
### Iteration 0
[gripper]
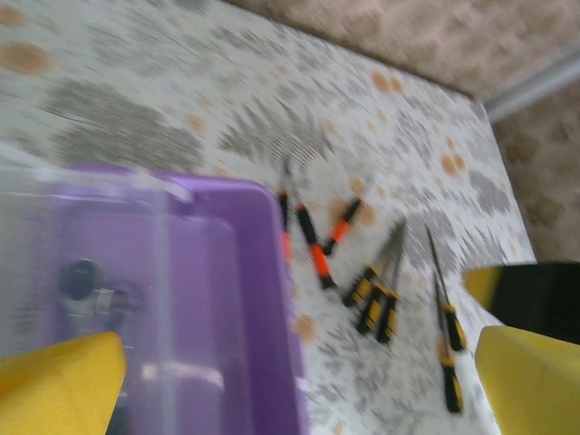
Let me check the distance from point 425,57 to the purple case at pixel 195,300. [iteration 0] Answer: 57 centimetres.
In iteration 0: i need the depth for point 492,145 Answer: 72 centimetres.

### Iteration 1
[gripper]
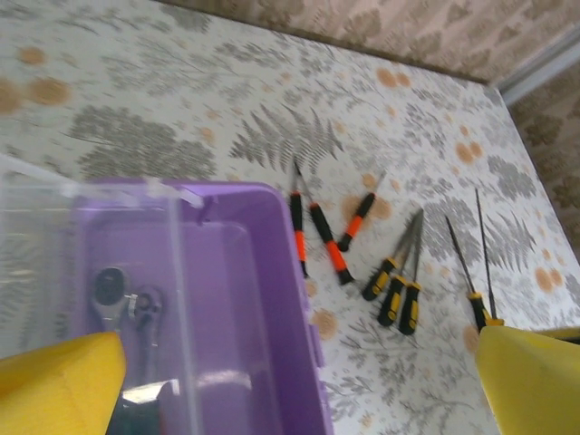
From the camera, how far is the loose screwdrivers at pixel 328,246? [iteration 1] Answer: 38 centimetres.
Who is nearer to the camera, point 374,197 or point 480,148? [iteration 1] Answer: Point 374,197.
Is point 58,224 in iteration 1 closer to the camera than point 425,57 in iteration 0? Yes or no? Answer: Yes.
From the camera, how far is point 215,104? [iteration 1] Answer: 39 centimetres.
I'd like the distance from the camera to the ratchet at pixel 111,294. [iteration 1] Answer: 26 centimetres.
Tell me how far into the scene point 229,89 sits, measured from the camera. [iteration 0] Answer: 39 centimetres.
